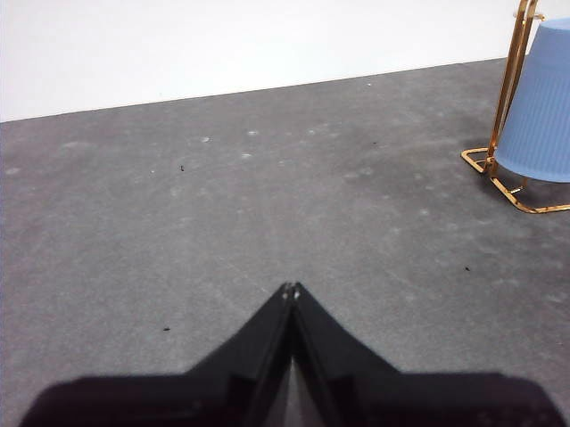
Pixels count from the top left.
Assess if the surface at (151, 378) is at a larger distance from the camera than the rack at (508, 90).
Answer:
no
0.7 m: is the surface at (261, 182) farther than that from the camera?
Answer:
no
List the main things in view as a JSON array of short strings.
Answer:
["cup", "metal stand", "dark tabletop", "white wall", "gripper"]
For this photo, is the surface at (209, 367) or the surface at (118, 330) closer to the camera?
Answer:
Closer: the surface at (209, 367)
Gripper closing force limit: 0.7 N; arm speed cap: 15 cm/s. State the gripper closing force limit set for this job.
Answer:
The gripper closing force limit is 0.7 N.
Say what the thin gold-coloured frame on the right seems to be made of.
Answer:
Metal wire
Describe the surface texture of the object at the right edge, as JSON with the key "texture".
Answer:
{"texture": "vertical ribs"}
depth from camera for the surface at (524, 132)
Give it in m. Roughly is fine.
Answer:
Roughly 0.32 m from the viewpoint.
